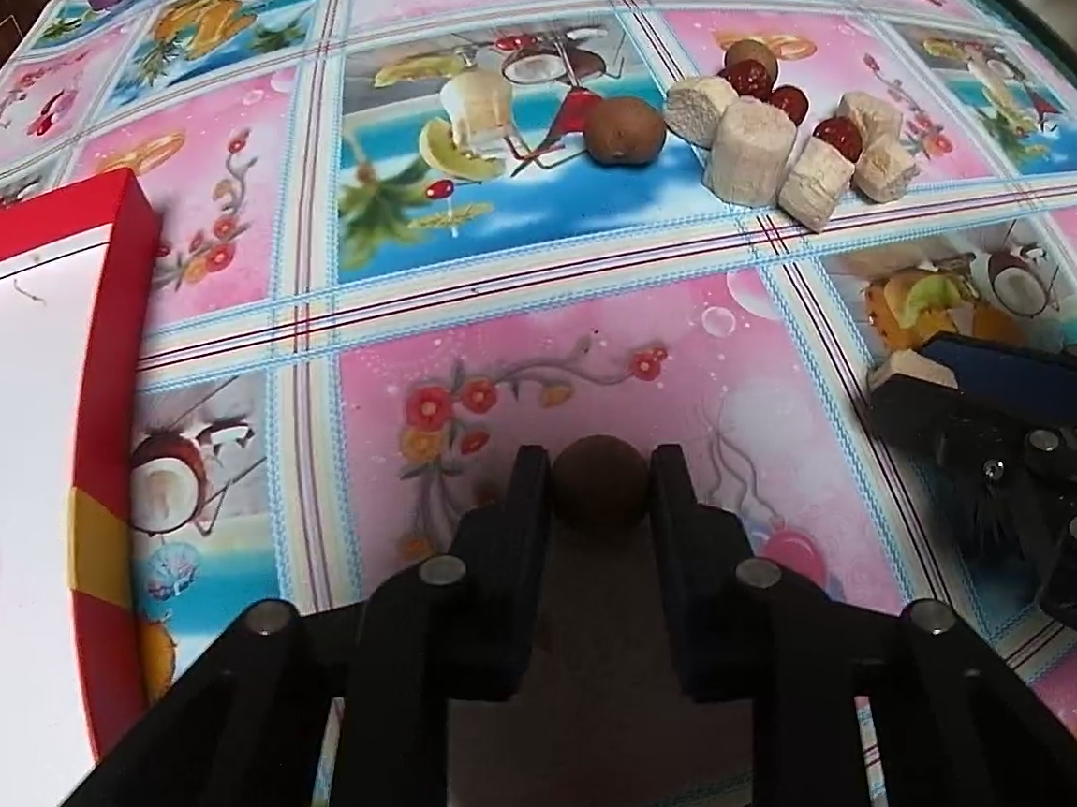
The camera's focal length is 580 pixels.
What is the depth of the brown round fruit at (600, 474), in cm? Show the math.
Real span ≈ 2.0 cm
Edges: (600, 435), (600, 534)
Apparent span = 534 − 435 = 99 px
Distance from the camera = focal length × real span ÷ apparent span = 580 × 2.0 ÷ 99 = 11.7 cm
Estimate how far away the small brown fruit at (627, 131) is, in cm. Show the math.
Real span ≈ 2.5 cm
Edges: (583, 131), (665, 131)
Apparent span = 665 − 583 = 82 px
Distance from the camera = focal length × real span ÷ apparent span = 580 × 2.5 ÷ 82 = 17.7 cm
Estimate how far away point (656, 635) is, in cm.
10.8
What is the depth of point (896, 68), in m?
0.237
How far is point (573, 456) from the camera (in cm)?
11.3
